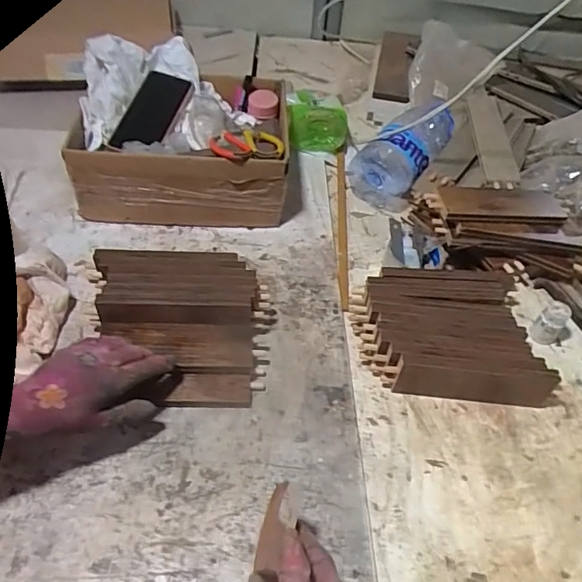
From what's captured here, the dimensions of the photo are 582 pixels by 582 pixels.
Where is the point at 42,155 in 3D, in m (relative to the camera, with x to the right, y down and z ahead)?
(-0.473, -0.257, 0.952)

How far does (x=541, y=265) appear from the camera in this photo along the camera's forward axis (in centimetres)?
76.1

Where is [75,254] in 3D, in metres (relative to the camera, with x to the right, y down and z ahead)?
(-0.319, -0.054, 0.741)

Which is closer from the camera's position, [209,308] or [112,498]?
[112,498]

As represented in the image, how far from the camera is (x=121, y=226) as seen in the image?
810 millimetres

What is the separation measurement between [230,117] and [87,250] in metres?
0.34

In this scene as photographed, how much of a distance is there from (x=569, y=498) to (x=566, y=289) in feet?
1.06

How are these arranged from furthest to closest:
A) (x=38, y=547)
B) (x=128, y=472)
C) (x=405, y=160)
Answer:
(x=405, y=160), (x=128, y=472), (x=38, y=547)

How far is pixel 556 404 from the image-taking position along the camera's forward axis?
0.65 m

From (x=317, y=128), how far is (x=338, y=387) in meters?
0.57

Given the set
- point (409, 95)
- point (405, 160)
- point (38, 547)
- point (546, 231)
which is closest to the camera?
point (38, 547)

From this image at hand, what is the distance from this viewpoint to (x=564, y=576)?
1.648ft

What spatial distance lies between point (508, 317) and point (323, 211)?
1.192ft

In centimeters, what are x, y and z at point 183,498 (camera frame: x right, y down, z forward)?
(-11.1, 21.3, 51.5)

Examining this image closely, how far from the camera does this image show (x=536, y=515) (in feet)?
1.78

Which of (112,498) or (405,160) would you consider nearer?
(112,498)

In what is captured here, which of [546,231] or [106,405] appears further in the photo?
[546,231]

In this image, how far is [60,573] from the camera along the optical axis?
0.46 m

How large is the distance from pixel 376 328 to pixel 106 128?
0.54 meters

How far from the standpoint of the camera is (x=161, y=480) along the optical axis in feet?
1.73

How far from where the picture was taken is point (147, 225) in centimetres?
80.9

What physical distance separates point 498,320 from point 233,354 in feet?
1.13

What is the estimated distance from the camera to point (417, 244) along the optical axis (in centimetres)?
77.7
